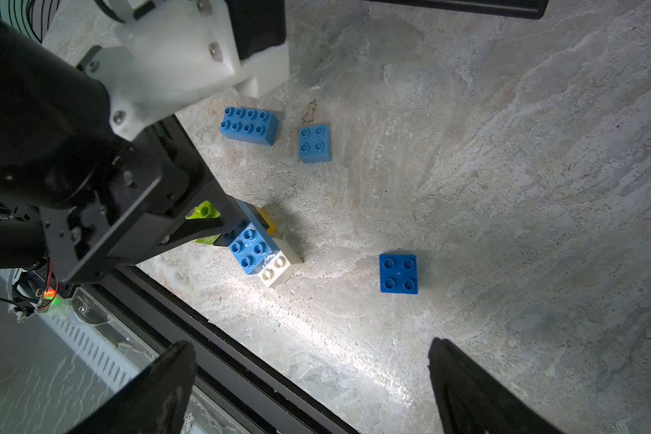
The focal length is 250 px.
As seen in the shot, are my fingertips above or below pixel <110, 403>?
In the shot, the fingertips are above pixel <110, 403>.
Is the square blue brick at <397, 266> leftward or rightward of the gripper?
Right for the square blue brick at <397, 266>.
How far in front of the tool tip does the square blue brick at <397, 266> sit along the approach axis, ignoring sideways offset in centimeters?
I'd say 12 cm.
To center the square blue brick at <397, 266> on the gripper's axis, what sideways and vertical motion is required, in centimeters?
It's 8 cm right and 5 cm down.
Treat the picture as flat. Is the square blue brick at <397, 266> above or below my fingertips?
In the picture, the square blue brick at <397, 266> is above the fingertips.
